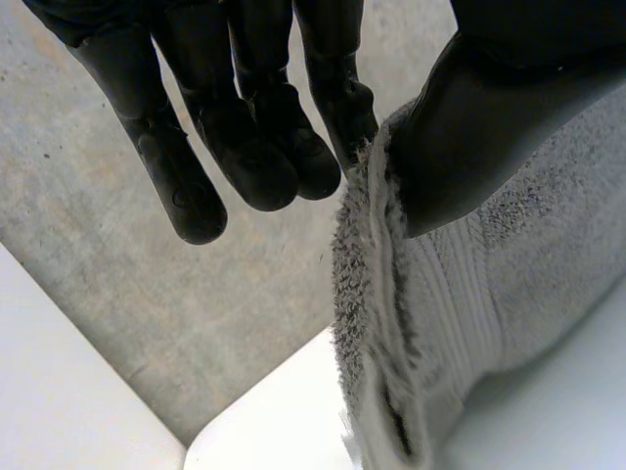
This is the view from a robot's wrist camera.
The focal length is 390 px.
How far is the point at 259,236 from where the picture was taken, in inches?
24.2 in.

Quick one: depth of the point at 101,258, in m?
0.570 m.

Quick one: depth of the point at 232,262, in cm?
60.9 cm.

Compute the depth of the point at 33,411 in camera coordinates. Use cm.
39.8 cm.

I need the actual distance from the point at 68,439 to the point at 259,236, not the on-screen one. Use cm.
34.9 cm.

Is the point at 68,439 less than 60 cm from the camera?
Yes.

